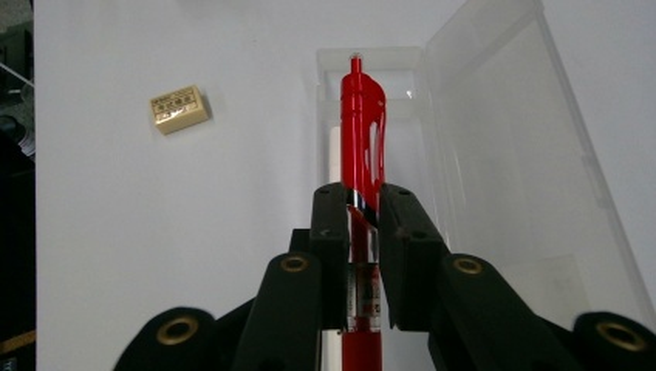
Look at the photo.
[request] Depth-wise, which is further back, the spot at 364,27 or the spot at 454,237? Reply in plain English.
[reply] That's the spot at 364,27.
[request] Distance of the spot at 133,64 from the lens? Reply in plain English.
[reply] 0.246 metres from the camera.
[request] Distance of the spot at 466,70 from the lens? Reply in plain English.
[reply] I'd say 0.200 metres.
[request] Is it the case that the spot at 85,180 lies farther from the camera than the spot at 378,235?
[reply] Yep.
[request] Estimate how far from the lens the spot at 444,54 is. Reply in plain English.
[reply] I'd estimate 0.224 metres.
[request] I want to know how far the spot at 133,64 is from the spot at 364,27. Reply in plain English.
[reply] Just about 0.174 metres.
